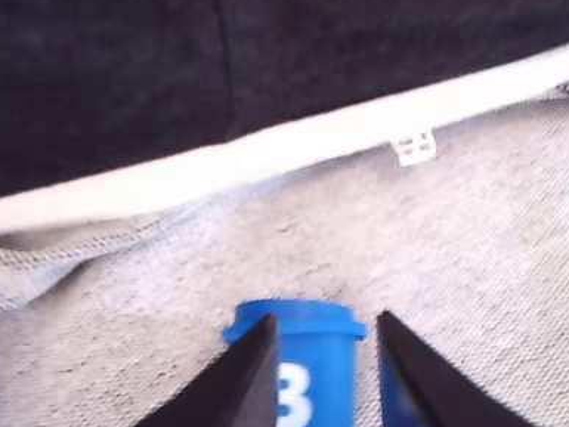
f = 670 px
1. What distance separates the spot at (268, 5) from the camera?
About 17.6 cm.
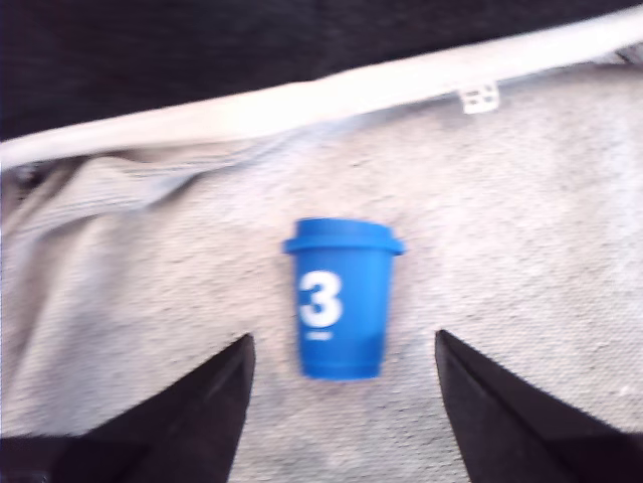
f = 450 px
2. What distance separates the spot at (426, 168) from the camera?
About 16.5 cm.
